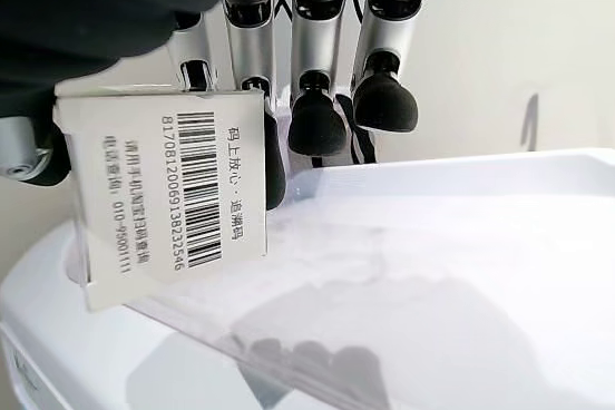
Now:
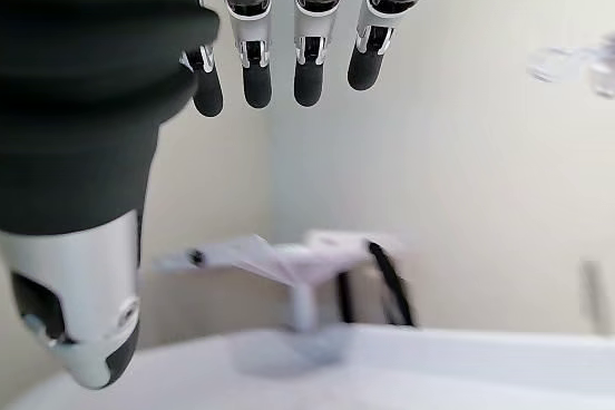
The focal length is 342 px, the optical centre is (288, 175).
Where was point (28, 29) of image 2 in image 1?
on the gripper
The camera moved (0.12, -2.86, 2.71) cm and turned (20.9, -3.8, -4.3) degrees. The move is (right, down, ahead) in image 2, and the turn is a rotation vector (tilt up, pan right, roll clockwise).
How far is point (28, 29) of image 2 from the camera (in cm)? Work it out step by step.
In image 1: it moves with the camera, so can't triangulate
Estimated depth ≈ 4.6 cm
